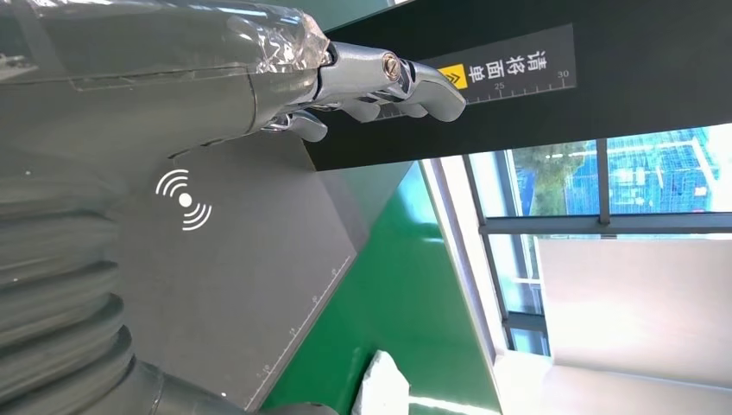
(1) Depth difference? pixel 318,149 vs. pixel 135,314.
Solution: ~17.7 cm
(2) What's the length of the vector from pixel 135,314 to pixel 318,149?
Solution: ~26.0 cm
